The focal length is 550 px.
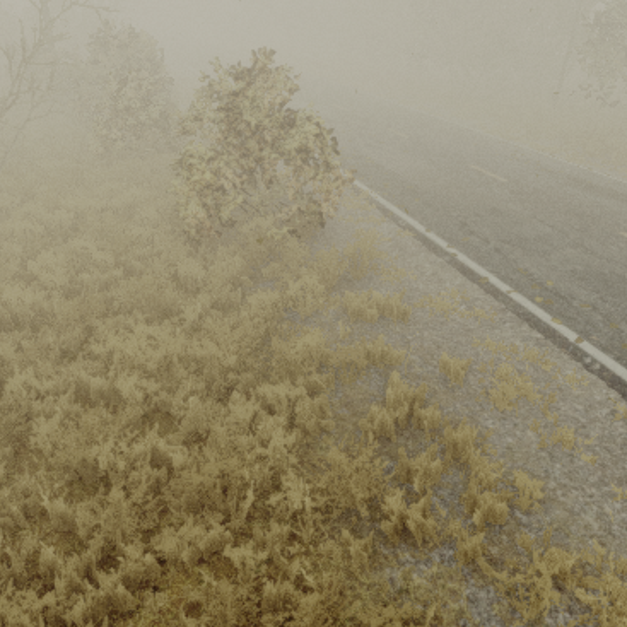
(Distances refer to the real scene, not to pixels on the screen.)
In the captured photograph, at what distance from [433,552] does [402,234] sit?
22.5 ft

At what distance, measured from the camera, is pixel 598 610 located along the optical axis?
4.50m

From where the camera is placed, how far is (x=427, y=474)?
212 inches

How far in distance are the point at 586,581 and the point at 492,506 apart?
0.81 m

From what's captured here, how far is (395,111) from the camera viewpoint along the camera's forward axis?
72.3ft

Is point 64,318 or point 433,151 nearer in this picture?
point 64,318

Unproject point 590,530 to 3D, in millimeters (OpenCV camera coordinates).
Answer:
(2391, 1831, 5149)

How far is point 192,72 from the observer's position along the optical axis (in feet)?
106

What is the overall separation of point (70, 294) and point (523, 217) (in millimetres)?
8785

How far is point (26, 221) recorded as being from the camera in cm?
909

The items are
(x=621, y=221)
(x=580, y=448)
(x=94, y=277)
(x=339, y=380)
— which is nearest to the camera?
(x=580, y=448)

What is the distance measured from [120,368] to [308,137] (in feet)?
16.2

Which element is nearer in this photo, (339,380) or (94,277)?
(339,380)

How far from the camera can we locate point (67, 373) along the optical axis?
6.44 metres

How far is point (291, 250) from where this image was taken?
9.06m

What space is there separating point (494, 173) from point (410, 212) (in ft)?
13.4

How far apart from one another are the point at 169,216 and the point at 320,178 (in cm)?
327

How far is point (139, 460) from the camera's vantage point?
5526mm

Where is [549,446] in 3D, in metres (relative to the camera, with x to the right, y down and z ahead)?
(2.43, 1.32, 6.00)

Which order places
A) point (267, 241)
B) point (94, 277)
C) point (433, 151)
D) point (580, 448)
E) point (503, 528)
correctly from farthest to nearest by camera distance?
point (433, 151) → point (267, 241) → point (94, 277) → point (580, 448) → point (503, 528)

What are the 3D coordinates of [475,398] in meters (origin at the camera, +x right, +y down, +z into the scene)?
(1.85, 0.92, 6.54)

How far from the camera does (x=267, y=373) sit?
700cm

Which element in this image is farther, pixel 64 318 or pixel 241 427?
pixel 64 318
